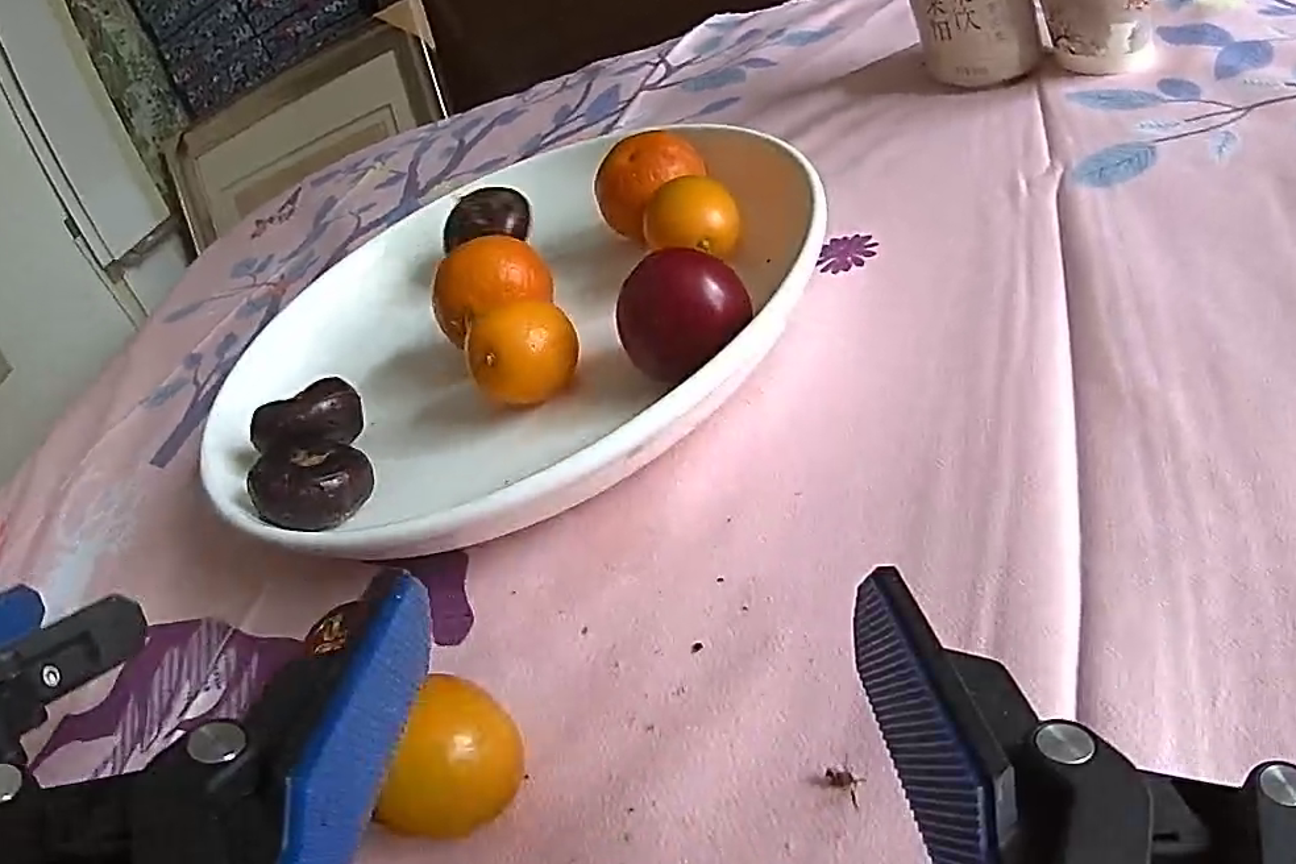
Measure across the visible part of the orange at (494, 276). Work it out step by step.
Physical size ≈ 4.3 cm
Edges: (433, 309), (538, 254)
Size in the image = √((538 − 433)² + (309 − 254)²) = 119 px
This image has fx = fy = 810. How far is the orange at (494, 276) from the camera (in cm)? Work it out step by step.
Depth = focal length × physical size / size in the image = 810 × 4.3 / 119 = 29.3 cm
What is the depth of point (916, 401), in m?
0.22
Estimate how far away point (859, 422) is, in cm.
21.9
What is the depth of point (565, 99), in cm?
57.0
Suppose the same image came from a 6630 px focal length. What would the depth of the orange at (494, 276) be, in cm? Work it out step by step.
Depth = focal length × physical size / size in the image = 6630 × 4.3 / 119 = 239.6 cm
